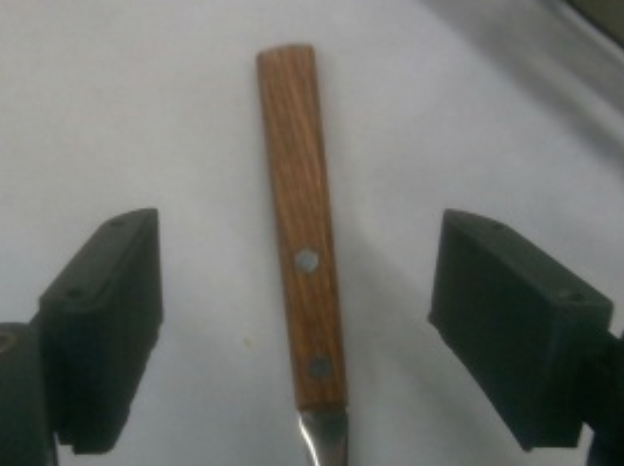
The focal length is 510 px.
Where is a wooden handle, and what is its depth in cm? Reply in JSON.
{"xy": [284, 63], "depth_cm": 14.3}
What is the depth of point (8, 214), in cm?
16.0
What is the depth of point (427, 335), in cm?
13.6
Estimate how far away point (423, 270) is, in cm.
13.9
